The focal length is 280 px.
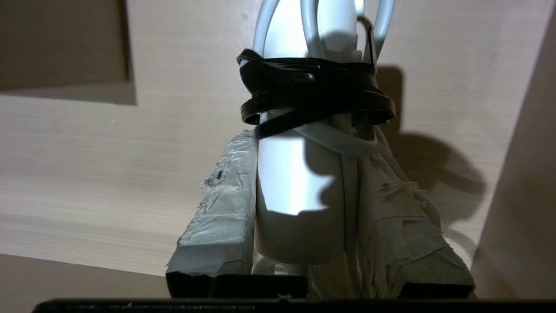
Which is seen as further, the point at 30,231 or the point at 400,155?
the point at 30,231

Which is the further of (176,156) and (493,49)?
(176,156)

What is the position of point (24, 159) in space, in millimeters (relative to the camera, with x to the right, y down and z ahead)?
(-195, 2, 213)

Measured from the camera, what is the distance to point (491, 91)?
0.505 feet

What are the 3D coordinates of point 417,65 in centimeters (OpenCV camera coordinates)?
(7.9, -5.2, 15.7)

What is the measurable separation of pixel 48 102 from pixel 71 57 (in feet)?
0.127

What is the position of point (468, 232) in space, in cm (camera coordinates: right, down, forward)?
(12.3, 4.9, 18.0)

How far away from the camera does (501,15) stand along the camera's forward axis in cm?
14.5

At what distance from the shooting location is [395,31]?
0.155 metres

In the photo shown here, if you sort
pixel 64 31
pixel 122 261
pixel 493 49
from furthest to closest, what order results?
pixel 122 261, pixel 64 31, pixel 493 49

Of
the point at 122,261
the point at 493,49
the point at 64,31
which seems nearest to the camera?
the point at 493,49

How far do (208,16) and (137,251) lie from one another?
0.603 ft

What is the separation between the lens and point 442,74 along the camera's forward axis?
157mm

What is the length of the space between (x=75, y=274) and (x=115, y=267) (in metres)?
0.037

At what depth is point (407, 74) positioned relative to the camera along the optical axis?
16.0 centimetres

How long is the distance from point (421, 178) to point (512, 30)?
0.092 metres

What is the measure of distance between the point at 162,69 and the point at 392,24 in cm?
14.2

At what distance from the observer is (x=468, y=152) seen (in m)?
0.165

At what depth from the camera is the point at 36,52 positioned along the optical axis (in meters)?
0.189

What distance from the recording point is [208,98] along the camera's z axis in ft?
0.591

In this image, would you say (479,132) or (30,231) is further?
(30,231)

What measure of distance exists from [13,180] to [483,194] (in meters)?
0.341

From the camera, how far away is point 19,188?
221 millimetres
